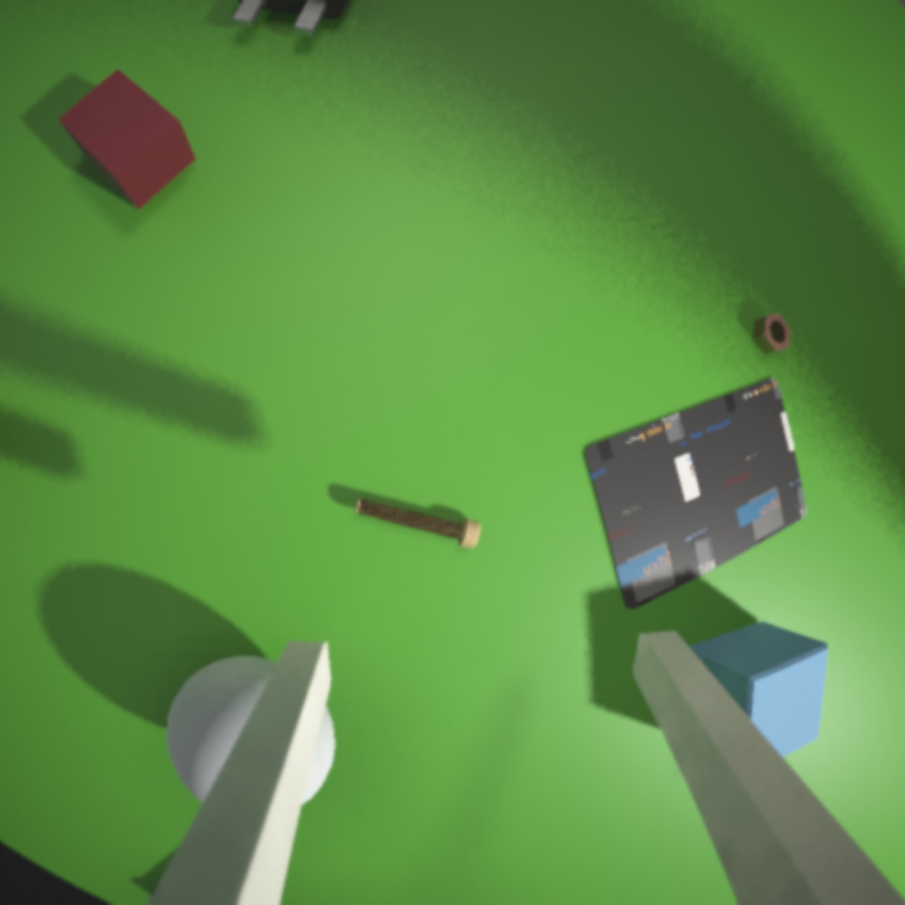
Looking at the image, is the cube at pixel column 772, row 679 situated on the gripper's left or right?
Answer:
right
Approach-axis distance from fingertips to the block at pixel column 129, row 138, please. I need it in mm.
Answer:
52
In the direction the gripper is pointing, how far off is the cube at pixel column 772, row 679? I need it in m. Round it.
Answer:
0.03
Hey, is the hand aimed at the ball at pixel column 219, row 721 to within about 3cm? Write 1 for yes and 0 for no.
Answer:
0
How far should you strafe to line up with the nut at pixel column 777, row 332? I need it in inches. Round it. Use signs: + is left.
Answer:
-5
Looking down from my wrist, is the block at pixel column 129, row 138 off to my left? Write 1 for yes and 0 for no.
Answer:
1
